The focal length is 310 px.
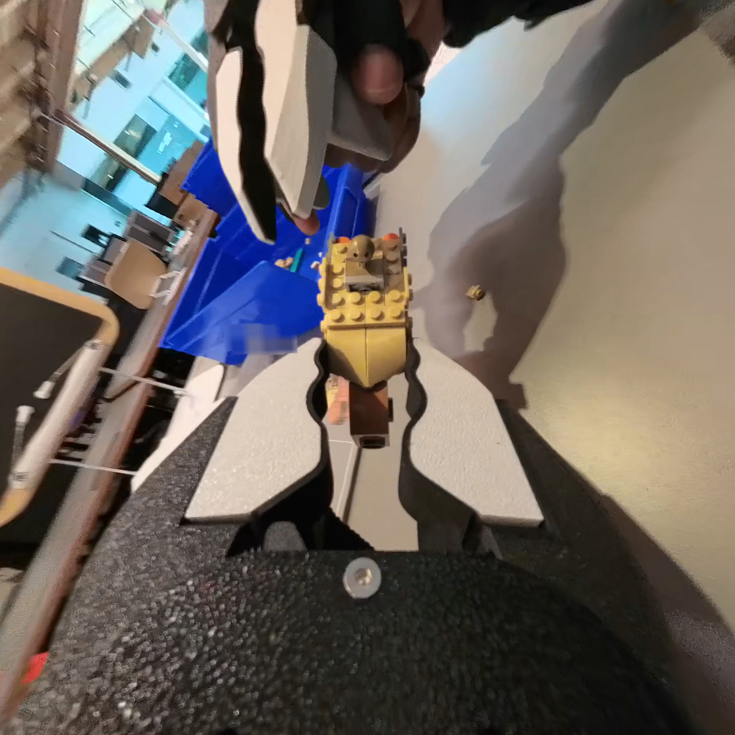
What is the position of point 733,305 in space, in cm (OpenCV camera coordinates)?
(15.5, -2.6, 13.1)

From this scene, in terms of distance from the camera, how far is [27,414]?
420mm

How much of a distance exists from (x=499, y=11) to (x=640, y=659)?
11.03 inches

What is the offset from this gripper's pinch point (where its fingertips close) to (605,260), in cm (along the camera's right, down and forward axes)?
(13.4, -4.9, 3.0)

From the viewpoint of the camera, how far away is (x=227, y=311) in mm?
332

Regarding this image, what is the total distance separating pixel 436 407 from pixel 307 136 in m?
0.102

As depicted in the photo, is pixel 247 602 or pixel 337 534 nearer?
pixel 247 602

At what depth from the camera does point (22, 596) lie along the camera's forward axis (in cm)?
146.3

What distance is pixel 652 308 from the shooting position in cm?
14.9

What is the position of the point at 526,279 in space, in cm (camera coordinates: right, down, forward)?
(10.4, -5.7, 20.2)

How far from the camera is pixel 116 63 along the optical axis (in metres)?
4.656

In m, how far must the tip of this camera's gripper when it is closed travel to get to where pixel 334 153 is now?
0.117

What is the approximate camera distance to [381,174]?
1.314 feet

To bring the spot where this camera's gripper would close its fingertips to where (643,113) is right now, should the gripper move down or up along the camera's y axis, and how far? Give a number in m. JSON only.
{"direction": "up", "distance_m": 0.146}

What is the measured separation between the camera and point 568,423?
0.507 feet

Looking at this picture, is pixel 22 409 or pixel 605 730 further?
pixel 22 409

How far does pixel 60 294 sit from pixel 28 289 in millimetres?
34

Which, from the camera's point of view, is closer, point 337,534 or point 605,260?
point 605,260

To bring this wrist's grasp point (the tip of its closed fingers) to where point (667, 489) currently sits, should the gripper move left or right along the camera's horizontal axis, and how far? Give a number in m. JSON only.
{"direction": "right", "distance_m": 0.120}

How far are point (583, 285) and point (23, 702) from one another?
266.3 centimetres

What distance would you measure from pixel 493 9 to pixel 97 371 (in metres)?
0.612

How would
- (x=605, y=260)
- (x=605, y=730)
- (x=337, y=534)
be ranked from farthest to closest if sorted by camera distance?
1. (x=337, y=534)
2. (x=605, y=260)
3. (x=605, y=730)

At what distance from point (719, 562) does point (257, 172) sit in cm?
23.0

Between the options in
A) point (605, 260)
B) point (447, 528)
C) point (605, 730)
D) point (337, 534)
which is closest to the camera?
point (605, 730)

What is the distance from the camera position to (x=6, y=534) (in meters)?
1.778

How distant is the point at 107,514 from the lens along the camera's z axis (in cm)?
142.9

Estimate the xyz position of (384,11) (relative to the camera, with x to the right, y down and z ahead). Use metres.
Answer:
(0.006, -0.134, 0.116)
